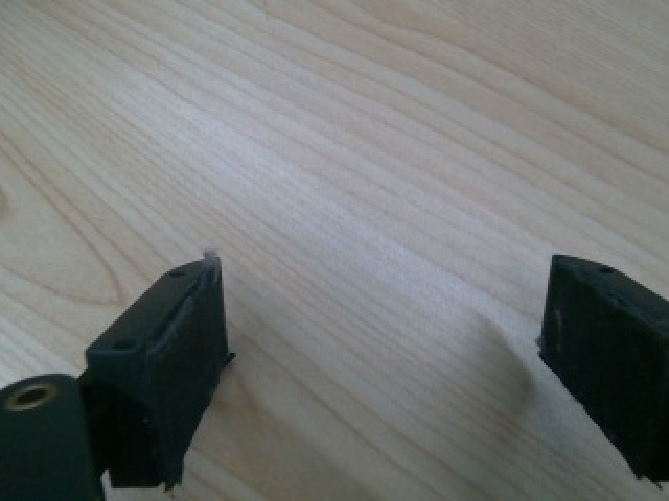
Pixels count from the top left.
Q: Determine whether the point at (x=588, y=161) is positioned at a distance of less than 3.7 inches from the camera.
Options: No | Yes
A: No
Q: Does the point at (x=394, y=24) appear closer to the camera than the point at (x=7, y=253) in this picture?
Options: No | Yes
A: No
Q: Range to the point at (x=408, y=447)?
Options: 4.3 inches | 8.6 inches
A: 4.3 inches
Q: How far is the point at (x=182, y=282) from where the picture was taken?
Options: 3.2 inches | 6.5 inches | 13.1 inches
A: 3.2 inches
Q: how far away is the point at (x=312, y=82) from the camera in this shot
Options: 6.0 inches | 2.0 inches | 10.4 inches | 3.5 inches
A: 6.0 inches
